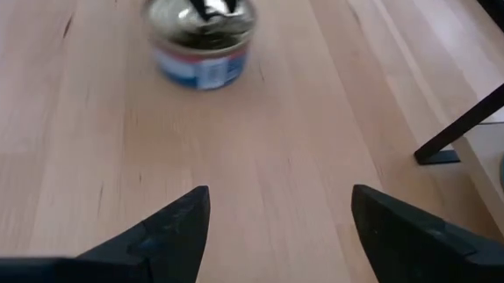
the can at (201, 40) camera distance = 20.3 cm
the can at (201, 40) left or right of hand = Left
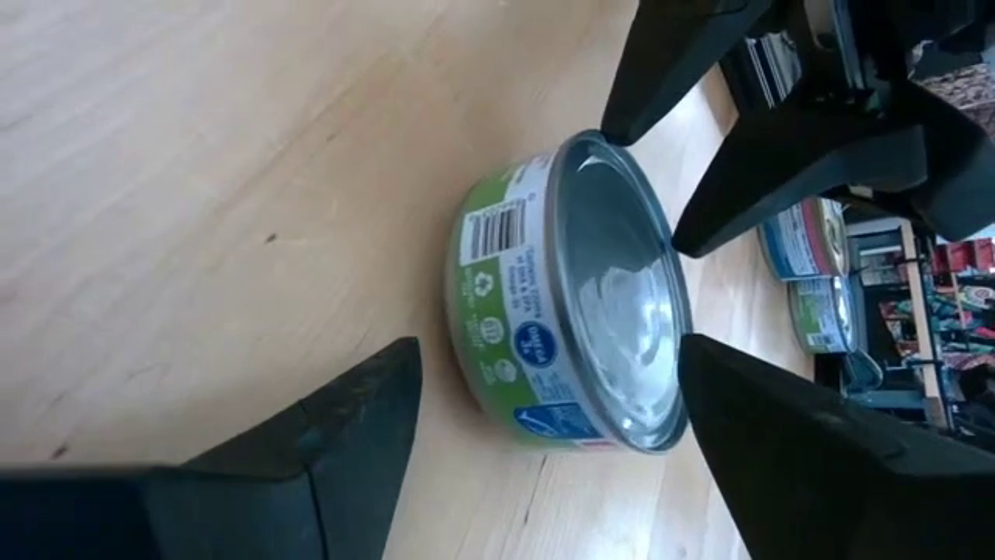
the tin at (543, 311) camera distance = 11.5 cm
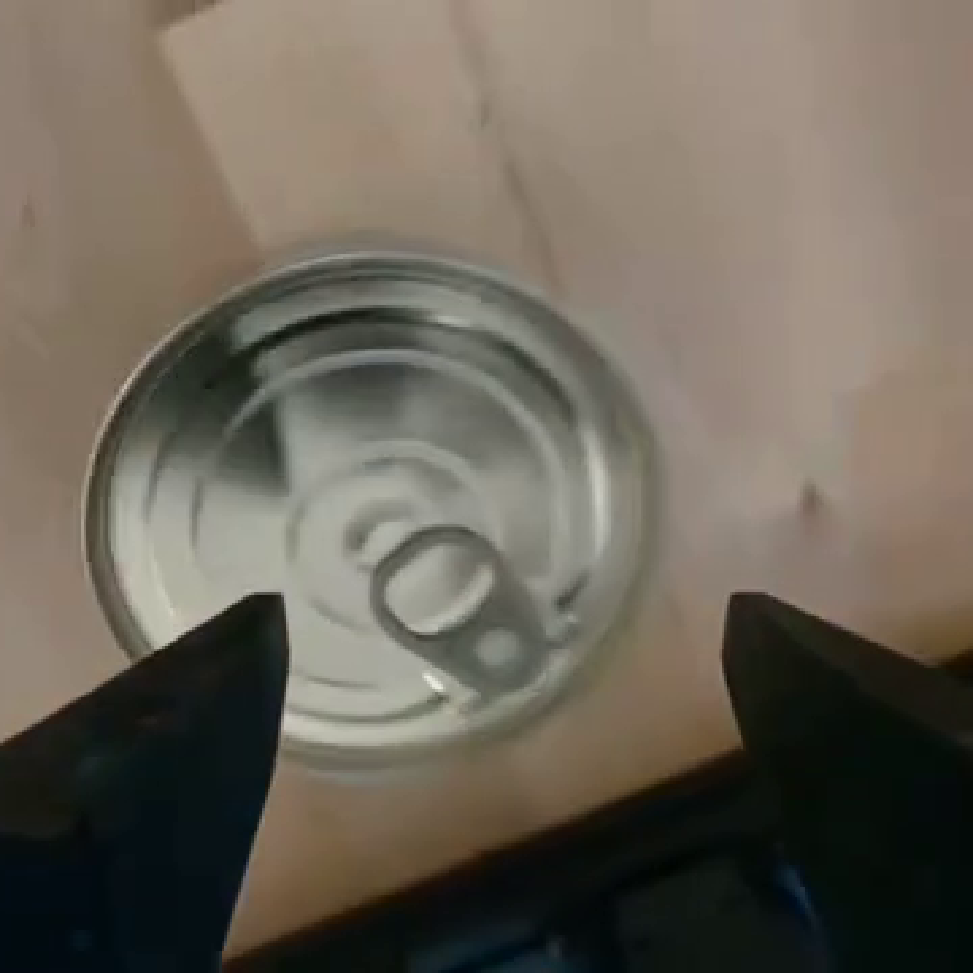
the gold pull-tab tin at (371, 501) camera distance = 16.3 cm
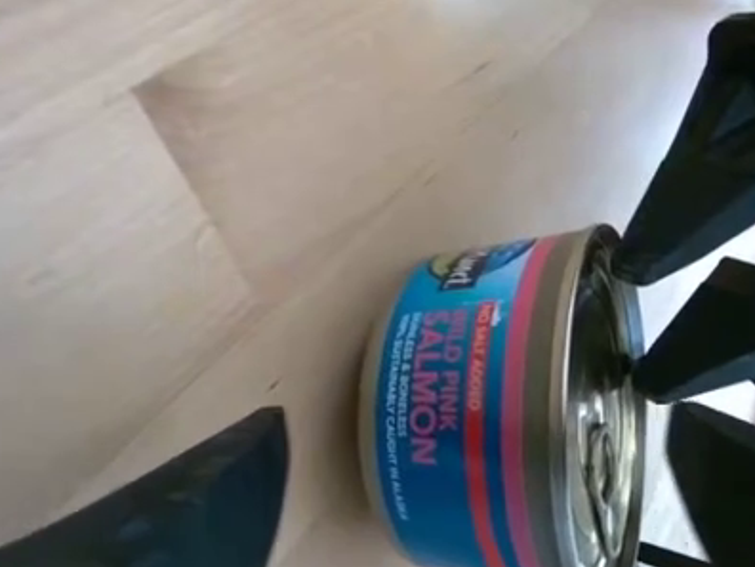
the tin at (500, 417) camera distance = 11.6 cm
